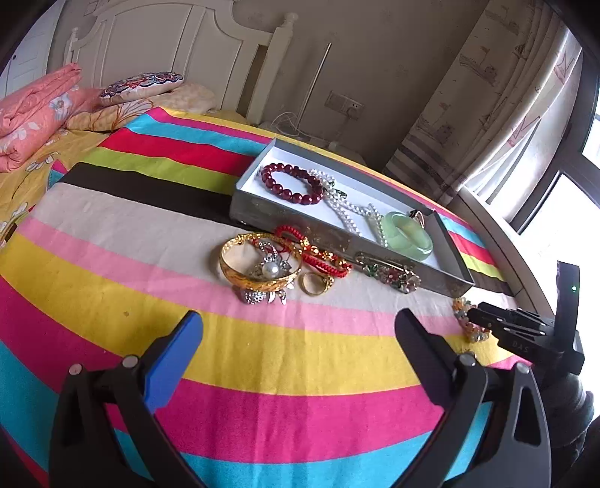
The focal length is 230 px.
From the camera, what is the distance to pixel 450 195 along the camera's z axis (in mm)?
600

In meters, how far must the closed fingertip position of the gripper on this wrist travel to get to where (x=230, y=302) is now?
0.047

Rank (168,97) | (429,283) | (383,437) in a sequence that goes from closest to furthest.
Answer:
(383,437) < (429,283) < (168,97)

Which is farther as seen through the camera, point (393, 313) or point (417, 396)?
point (393, 313)

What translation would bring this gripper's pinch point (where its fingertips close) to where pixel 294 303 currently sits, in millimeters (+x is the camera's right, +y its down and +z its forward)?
(-3, 5, 32)

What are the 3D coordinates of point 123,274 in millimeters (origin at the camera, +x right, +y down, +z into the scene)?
(-120, 18, 125)

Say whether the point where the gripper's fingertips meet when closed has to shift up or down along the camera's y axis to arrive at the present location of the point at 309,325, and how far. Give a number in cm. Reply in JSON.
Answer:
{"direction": "down", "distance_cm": 1.9}

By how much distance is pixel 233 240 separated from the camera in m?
0.177

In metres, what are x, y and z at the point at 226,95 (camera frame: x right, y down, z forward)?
(-0.333, -0.704, 0.861)

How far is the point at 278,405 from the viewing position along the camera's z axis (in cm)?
10.7

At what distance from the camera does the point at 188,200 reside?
198 mm

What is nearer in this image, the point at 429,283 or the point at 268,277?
the point at 268,277

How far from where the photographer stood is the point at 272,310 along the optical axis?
0.499ft

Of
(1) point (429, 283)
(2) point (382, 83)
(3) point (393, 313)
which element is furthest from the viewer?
(2) point (382, 83)

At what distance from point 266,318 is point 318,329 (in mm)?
38

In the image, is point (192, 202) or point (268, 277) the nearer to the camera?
point (268, 277)

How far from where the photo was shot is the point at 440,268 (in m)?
0.273

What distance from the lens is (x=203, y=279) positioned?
0.487 ft

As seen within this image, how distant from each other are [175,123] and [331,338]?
0.402 m

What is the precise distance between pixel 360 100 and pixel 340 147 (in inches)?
10.24

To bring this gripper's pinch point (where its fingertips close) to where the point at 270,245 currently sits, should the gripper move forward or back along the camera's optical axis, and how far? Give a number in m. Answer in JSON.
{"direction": "forward", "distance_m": 0.053}

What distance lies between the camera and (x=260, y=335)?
13.6cm

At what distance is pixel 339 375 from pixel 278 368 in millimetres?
42

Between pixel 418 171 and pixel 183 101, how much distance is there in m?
0.936

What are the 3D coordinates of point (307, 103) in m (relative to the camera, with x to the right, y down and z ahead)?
(0.040, -0.667, 0.924)

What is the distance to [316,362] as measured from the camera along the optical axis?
135mm

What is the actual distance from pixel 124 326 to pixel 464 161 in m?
0.822
